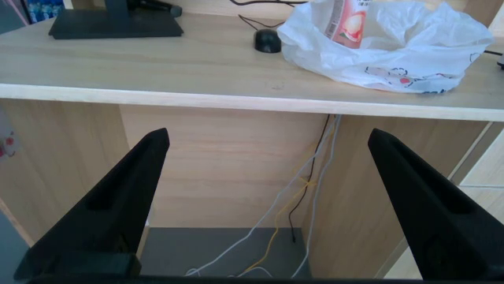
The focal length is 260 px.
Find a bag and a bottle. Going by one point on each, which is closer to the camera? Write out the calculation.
Bag: at (403, 56), depth ≈ 34.4 cm
Bottle: at (345, 27), depth ≈ 42.5 cm
Compare the depths: 34.4 < 42.5
Closer: bag
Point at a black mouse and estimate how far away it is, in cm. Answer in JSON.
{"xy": [266, 39], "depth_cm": 48.0}
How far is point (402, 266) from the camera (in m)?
0.615
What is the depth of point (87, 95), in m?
0.301
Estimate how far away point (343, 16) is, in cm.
41.8
